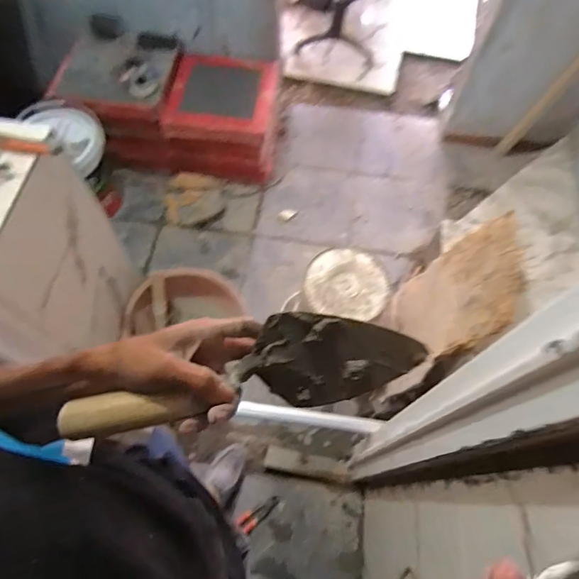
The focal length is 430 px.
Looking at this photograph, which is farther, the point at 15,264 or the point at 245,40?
the point at 245,40

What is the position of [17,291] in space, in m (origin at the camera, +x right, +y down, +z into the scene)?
(-0.636, 0.006, 1.005)

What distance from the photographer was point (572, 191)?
5.474 feet

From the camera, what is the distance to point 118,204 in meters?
1.633

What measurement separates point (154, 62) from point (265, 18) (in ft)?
1.511

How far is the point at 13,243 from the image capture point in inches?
38.31

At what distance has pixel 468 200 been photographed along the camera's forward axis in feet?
6.098

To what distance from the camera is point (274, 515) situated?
1.253 metres

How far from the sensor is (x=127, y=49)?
1.609 meters

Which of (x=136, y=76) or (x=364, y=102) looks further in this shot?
(x=364, y=102)

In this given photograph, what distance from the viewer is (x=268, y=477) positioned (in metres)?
1.326

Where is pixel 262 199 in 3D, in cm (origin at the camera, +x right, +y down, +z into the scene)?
(-11.6, -38.3, 182.1)

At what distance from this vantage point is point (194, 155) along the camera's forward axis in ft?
5.768

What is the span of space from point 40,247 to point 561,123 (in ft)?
6.537

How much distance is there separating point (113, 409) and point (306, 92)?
7.878 ft

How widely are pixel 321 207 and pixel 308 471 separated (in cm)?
106.6

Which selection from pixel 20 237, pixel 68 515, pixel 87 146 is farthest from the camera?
pixel 87 146

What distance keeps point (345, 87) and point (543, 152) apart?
43.82 inches

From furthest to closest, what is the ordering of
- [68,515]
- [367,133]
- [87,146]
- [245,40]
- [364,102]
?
[364,102] → [367,133] → [245,40] → [87,146] → [68,515]

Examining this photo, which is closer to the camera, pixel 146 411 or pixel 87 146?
pixel 146 411

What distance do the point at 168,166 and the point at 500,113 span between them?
4.704 ft

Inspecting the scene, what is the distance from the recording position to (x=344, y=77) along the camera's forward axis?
8.241 ft

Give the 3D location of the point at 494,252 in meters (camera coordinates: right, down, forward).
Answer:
(0.489, -0.087, 1.023)
